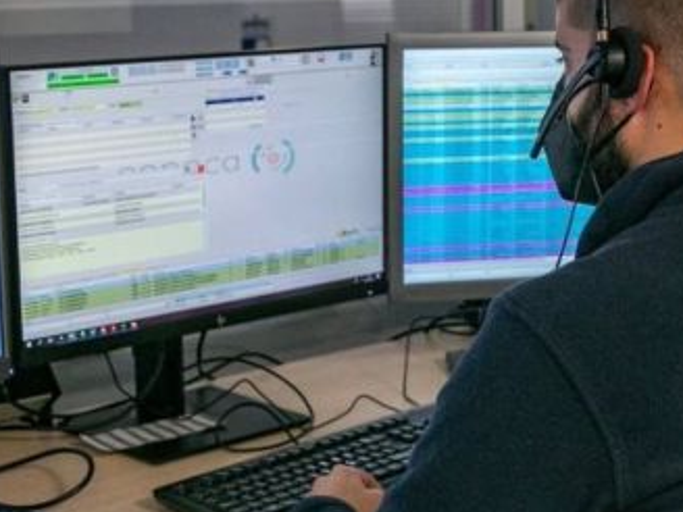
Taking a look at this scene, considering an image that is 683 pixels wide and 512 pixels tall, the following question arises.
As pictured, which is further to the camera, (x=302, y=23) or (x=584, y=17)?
(x=302, y=23)

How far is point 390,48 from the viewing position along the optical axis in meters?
2.23

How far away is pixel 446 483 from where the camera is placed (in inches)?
49.3

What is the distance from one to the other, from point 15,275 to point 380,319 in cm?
84

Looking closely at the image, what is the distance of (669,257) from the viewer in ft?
4.12

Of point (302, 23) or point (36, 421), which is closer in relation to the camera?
point (36, 421)

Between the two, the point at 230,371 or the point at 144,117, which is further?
the point at 230,371

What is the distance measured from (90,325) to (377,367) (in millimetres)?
525

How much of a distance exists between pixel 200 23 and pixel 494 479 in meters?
1.39

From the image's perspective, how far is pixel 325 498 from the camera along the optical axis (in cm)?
157

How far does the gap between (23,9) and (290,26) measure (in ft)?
1.48

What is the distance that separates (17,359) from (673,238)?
93 cm

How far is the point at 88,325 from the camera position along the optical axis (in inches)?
79.2

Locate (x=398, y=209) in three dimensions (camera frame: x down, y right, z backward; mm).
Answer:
(-66, 80, -2278)

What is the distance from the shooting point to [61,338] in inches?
78.3

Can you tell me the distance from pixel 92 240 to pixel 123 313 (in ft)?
0.35

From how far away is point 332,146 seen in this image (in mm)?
2201

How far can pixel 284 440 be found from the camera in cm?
207

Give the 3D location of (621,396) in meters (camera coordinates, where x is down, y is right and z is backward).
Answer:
(0.11, 0.21, -1.21)

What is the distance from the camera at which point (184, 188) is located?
2.06m

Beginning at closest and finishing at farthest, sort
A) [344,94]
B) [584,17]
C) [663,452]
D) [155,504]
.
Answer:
[663,452] → [584,17] → [155,504] → [344,94]

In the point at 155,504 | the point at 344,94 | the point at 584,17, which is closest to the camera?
the point at 584,17

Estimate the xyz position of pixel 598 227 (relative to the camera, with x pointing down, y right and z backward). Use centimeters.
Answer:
(-2, 22, -137)
